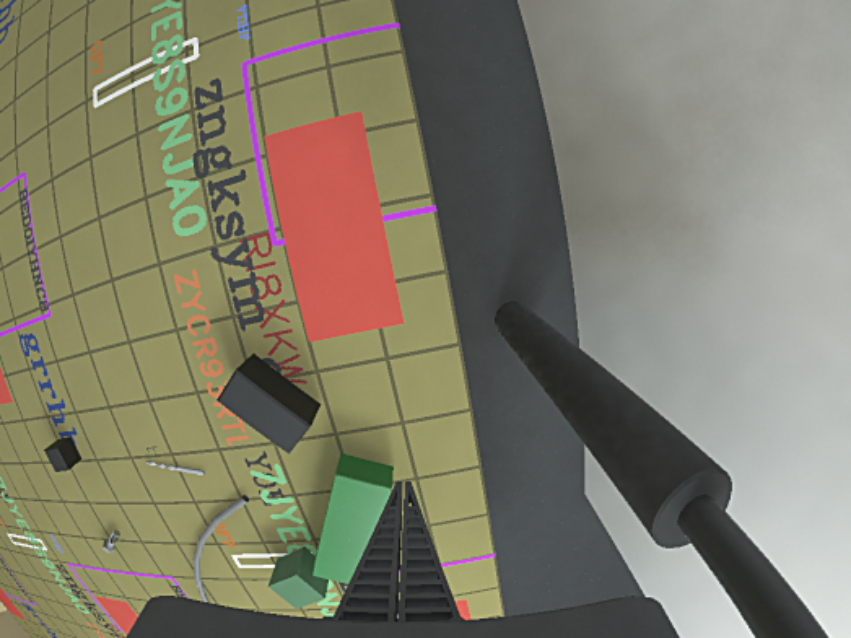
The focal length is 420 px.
**What planar move lines the claw up with the block at pixel (x=62, y=454), no forward motion? (in cm)**
30.5 cm left; 5.7 cm down.

**how much sideways and how much vertical for the gripper to target the bolt at pixel (x=111, y=542)
(in cm)**
30.0 cm left; 16.4 cm down.

**am I lined up on the block at pixel (x=269, y=402) to within 5 cm
Write 1 for yes and 0 for no.**
0

**How much reach is still needed along the approach axis to get level with the block at pixel (x=269, y=402)? (in cm)**
6.1 cm.

**Estimate the gripper-frame move that brings the fingertips to the block at pixel (x=352, y=515). (in cm)**
3.9 cm left; 7.5 cm down; 6.8 cm forward.

**Is the point at (x=129, y=331) located on the left relative to the gripper in this image? Write 1 for yes and 0 for no.**
1

